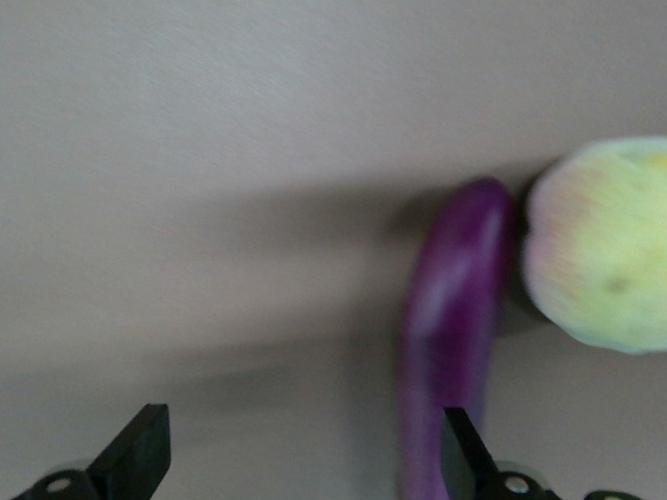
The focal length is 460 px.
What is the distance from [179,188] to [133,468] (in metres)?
0.120

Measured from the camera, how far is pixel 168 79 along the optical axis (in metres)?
0.194

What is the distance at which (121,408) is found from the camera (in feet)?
0.768

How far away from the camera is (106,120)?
0.649ft

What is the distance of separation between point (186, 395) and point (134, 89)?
14.7cm

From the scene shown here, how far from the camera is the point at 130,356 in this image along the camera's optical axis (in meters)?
0.227

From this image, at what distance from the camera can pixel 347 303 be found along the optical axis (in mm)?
220

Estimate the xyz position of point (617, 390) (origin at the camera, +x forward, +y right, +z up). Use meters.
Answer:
(0.229, 0.143, -0.070)

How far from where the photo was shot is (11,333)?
224mm

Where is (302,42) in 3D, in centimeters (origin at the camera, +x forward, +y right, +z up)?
(19.0, -1.3, 8.7)

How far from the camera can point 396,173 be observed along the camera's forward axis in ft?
0.671

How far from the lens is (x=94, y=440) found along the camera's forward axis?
239 millimetres

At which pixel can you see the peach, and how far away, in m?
(622, 244), 0.151 m

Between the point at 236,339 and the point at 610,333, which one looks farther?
the point at 236,339

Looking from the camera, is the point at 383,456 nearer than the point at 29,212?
No

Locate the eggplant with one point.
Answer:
[451,321]

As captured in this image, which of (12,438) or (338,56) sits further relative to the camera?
(12,438)

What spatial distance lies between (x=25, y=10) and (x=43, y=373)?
6.59 inches

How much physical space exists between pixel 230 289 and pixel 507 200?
0.425 feet
